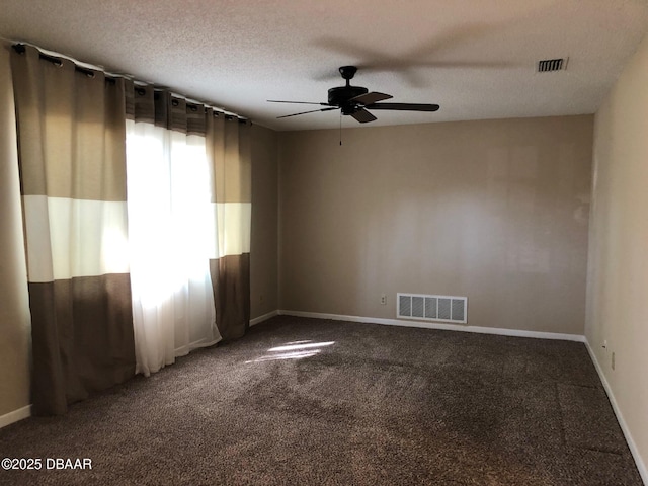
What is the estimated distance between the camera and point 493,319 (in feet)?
17.7

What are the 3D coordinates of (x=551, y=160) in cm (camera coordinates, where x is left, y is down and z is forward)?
(-253, -92, 510)

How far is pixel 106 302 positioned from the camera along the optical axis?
357 centimetres

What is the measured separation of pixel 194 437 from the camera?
2.87m

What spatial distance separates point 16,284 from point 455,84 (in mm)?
3634

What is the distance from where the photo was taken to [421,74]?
3586mm

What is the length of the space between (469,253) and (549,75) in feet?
7.79

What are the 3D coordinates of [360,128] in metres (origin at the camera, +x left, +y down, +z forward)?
(-0.47, -1.46, 5.84)

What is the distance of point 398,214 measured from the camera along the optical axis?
5.76 meters

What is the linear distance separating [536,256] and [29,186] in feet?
16.0

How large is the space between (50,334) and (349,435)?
2103 mm

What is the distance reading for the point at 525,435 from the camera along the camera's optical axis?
9.55 feet

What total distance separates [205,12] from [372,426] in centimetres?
270

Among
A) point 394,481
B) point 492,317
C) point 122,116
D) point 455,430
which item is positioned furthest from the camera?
point 492,317

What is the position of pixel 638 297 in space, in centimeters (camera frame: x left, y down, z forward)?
(-185, 32, 270)

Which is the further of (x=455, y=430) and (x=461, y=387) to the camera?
(x=461, y=387)

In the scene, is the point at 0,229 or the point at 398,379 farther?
the point at 398,379

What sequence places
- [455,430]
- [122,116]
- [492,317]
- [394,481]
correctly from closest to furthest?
[394,481]
[455,430]
[122,116]
[492,317]

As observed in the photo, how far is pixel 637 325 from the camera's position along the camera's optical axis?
2693 millimetres

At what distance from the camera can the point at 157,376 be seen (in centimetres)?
390

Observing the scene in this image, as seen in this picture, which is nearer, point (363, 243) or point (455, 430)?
point (455, 430)

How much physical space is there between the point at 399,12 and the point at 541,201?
346cm

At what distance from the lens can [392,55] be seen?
124 inches
